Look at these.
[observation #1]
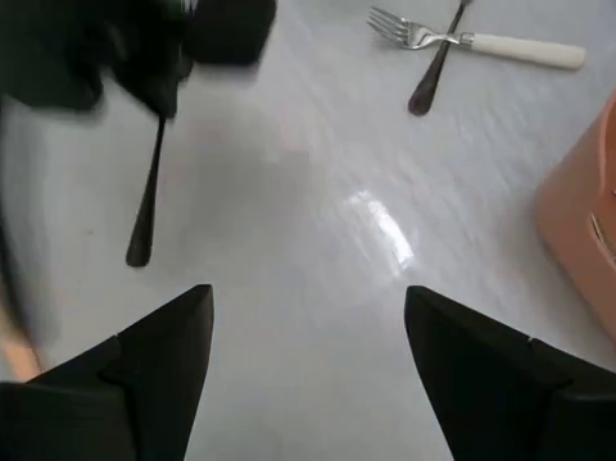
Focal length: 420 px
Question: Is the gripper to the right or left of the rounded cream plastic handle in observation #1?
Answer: left

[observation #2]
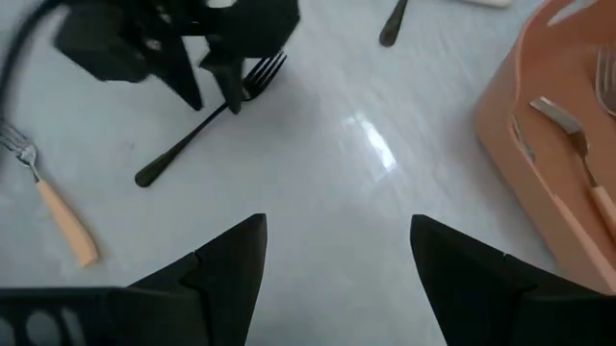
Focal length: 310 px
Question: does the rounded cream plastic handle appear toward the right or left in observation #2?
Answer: left

